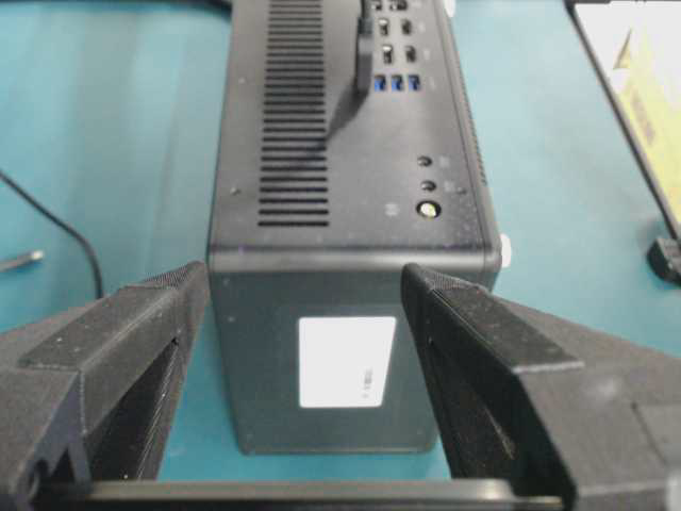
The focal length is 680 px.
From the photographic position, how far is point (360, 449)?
40.3 cm

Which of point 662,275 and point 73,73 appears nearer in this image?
point 662,275

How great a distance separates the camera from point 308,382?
33.9cm

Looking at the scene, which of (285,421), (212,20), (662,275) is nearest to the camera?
(285,421)

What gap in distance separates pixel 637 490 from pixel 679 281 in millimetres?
484

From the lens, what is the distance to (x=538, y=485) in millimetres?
90

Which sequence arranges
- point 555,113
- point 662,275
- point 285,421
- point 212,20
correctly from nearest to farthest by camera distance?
1. point 285,421
2. point 662,275
3. point 555,113
4. point 212,20

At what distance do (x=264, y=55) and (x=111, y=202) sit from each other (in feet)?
0.787

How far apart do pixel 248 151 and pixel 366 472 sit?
0.212 metres

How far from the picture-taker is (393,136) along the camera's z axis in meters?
0.312

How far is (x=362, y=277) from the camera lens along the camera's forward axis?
10.90 inches

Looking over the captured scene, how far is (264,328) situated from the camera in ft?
0.993

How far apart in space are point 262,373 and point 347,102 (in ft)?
0.452

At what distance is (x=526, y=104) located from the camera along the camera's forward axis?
0.636 meters

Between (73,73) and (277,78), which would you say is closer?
(277,78)

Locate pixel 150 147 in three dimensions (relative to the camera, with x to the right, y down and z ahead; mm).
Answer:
(-151, -88, 575)

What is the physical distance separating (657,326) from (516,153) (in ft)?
0.626

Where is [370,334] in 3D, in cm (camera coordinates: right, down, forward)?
(1.9, 3.8, 30.8)

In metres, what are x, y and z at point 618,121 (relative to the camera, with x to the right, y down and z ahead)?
(0.272, -0.121, 0.631)

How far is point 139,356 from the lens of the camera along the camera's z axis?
0.373 feet

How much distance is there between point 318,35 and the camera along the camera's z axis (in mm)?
359

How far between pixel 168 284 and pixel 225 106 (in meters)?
0.201

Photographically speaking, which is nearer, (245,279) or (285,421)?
(245,279)
